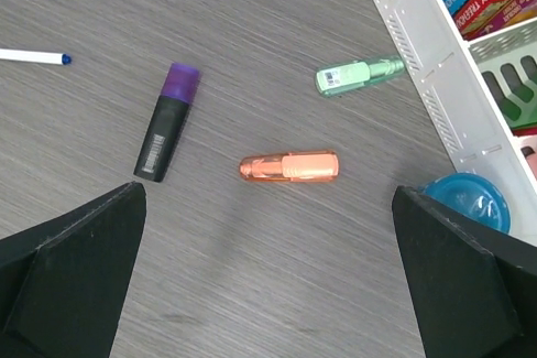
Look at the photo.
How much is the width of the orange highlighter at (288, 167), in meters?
0.024 meters
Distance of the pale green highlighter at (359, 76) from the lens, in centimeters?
39.3 centimeters
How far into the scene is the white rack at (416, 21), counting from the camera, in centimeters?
36.9 centimeters
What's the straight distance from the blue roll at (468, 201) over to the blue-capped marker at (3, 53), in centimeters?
40.6 centimeters
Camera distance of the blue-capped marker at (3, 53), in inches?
14.9 inches
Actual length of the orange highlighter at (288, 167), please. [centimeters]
8.5 centimeters
